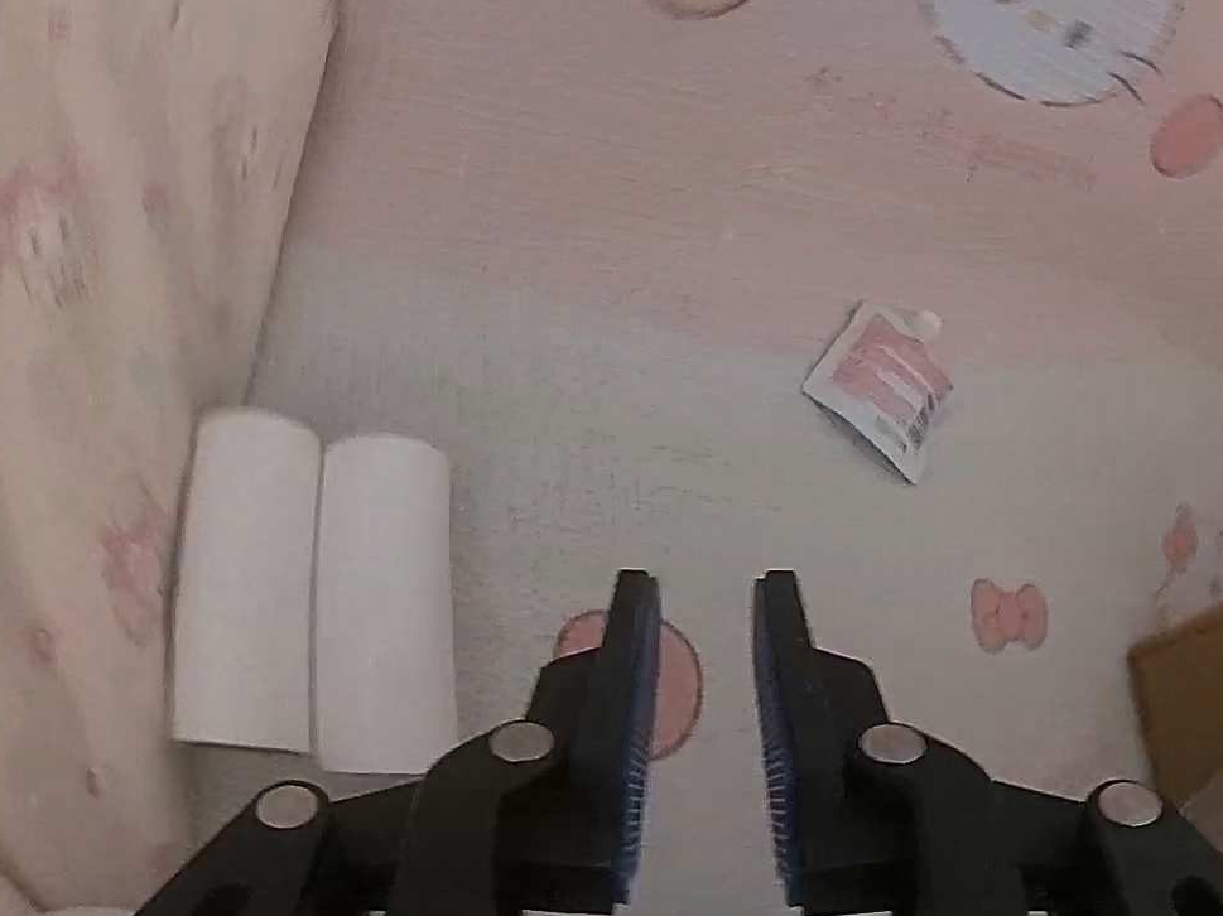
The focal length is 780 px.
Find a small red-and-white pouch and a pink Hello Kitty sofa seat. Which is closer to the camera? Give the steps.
Small red-and-white pouch: at (881, 391), depth ≈ 37.7 cm
Pink Hello Kitty sofa seat: at (607, 429), depth ≈ 30.6 cm
Compare the depths: 30.6 < 37.7
Closer: pink Hello Kitty sofa seat
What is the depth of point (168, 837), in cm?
14.5
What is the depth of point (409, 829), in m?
0.06
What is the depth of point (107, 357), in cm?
17.4
